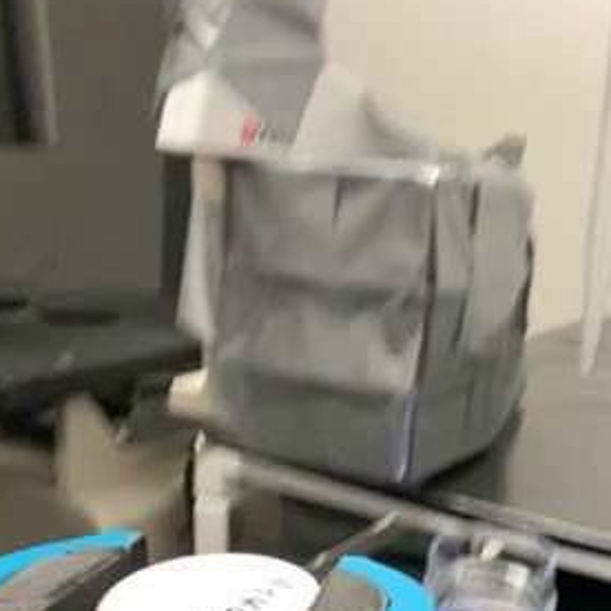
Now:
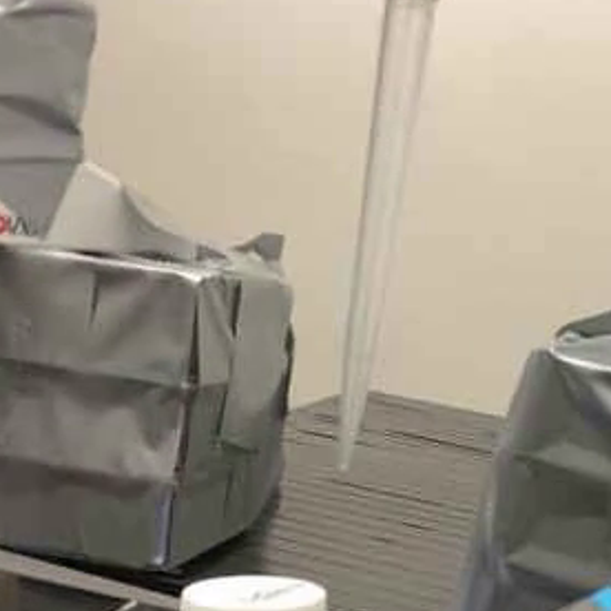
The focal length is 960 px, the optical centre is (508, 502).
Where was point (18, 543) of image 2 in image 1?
[275, 453]
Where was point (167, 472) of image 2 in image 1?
[408, 382]
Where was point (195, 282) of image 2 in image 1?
[433, 182]
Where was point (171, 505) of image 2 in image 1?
[412, 417]
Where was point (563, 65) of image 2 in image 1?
out of view
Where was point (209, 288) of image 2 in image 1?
[447, 189]
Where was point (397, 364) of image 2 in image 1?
out of view
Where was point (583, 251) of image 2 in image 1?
out of view
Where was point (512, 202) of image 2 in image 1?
out of view
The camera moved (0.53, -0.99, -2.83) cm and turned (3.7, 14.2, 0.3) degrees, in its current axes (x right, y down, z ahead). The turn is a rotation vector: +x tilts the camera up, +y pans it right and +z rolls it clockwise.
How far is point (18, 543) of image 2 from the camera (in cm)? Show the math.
In image 1: (275, 453)
Lens distortion: too large to triangulate
Estimated depth: about 36.8 cm
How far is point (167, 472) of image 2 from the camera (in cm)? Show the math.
In image 1: (408, 382)
Lens distortion: small
With the camera's turn undone = (408, 382) rotated by (-3.7, -14.2, -0.3) degrees = (157, 441)
Disparity in y = 441 - 472 = -31 px
Pixels from centre = 441 - 502 = -61 px
Depth = (focal length * move down - pixels from centre * move ahead) / disparity = (960 * (-0.99) - (-61) * (-2.83)) / (-31) = (-950.4 - 172.63) / (-31) = -1123.03 / (-31) = 36.2 cm
